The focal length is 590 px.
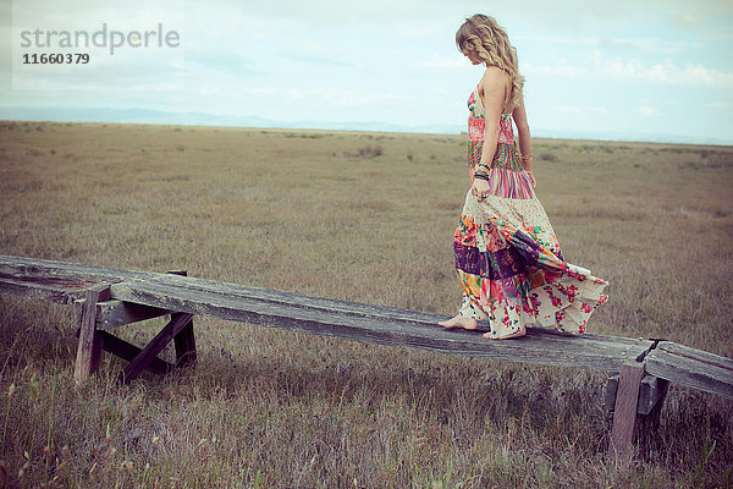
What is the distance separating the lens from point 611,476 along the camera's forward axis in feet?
9.64

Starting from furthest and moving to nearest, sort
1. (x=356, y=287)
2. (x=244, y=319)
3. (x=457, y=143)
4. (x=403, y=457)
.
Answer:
1. (x=457, y=143)
2. (x=356, y=287)
3. (x=244, y=319)
4. (x=403, y=457)

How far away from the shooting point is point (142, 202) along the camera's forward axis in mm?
14070

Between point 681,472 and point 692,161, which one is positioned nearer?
point 681,472

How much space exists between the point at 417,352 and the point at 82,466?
2.93 metres

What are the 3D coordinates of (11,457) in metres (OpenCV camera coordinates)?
(-1.70, 1.02, 2.85)

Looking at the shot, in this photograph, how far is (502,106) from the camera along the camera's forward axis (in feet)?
11.9

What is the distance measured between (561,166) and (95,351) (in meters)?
32.4

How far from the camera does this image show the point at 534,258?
344 centimetres

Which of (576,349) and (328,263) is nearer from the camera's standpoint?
(576,349)

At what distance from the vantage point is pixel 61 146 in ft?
109

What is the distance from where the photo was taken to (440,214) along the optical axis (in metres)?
14.2

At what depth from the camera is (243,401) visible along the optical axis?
384 cm

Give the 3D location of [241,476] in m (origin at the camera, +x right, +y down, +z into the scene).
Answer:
(-0.62, 1.14, 2.93)

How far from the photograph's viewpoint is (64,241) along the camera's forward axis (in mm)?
9516

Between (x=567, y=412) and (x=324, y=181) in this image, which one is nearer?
(x=567, y=412)

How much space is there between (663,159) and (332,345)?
4865 cm

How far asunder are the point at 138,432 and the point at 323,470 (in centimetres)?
108

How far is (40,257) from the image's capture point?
8.50 metres

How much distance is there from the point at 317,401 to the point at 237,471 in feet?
3.03

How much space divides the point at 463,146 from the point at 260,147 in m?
23.3

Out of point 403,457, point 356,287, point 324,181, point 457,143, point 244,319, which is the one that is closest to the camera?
point 403,457

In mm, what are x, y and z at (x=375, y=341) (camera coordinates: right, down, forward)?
(55, 580, 3549)
